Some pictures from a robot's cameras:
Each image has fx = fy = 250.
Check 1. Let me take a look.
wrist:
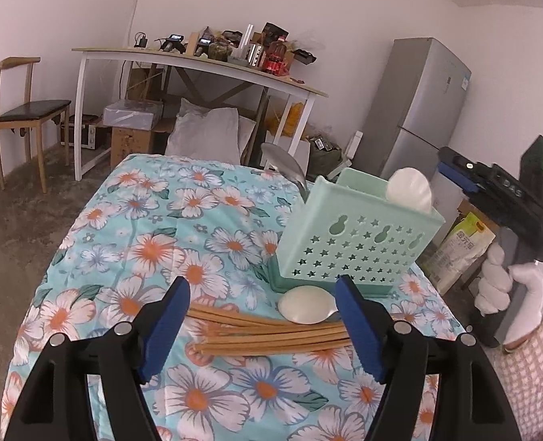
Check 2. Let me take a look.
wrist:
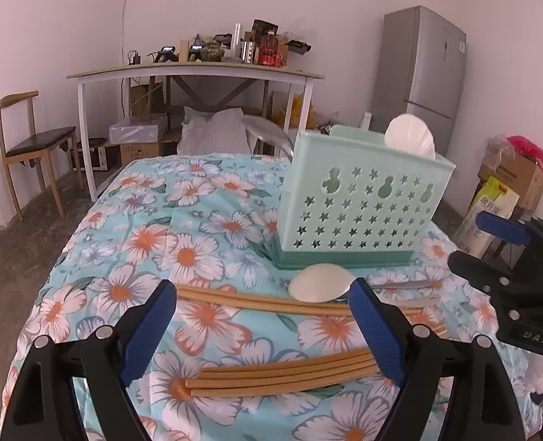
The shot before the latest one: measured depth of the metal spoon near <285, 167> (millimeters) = 253
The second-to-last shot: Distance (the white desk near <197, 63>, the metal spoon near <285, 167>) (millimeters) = 872
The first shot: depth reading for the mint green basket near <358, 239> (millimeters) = 244
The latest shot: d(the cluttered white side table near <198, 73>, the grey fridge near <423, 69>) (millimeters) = 1685
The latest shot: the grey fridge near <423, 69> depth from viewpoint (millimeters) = 1386
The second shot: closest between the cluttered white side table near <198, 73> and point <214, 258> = point <214, 258>
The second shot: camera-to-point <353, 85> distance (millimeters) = 2000
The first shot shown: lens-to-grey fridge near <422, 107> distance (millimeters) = 1579
